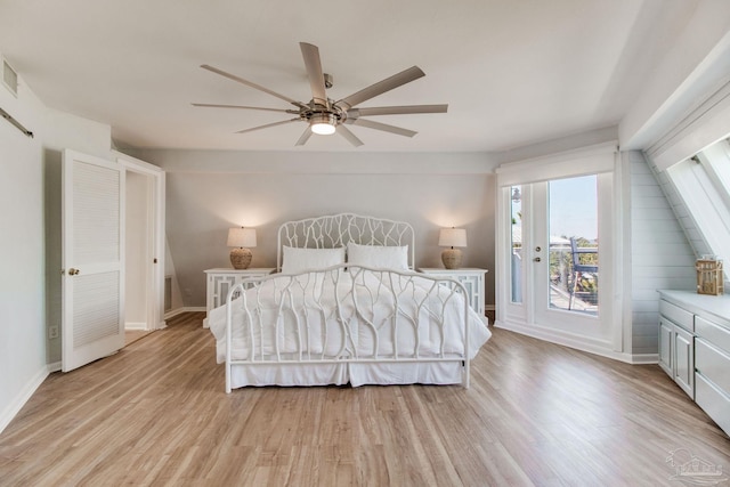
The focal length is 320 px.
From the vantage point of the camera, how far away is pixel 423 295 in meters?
2.59

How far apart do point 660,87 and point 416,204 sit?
2.74 meters

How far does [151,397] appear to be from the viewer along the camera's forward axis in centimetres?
235

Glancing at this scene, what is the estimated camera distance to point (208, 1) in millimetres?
1549

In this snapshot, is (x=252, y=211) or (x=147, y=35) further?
(x=252, y=211)

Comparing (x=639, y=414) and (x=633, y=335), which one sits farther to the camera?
(x=633, y=335)

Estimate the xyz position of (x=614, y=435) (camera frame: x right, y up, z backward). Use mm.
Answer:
(1481, -1139, -1917)

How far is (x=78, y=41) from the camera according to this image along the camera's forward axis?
74.1 inches

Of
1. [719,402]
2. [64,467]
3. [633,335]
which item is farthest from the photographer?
[633,335]

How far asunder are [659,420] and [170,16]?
3720 mm

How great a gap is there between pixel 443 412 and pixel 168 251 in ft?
14.0

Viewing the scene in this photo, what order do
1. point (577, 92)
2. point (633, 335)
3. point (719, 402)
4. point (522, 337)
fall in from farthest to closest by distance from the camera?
point (522, 337) → point (633, 335) → point (577, 92) → point (719, 402)

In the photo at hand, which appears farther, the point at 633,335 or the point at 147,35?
the point at 633,335

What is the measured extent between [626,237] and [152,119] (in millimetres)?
4696

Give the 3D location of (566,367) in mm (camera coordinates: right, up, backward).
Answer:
(1820, -1124, -2916)

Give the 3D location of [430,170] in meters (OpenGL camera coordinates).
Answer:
(0.87, 0.96, -4.26)

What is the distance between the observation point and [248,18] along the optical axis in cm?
166

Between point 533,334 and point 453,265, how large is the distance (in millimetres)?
1251

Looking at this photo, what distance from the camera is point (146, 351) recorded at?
3303mm

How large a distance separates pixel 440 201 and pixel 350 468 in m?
3.56

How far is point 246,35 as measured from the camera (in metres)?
1.80

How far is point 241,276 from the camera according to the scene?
4.23 metres

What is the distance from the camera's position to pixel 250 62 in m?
2.06
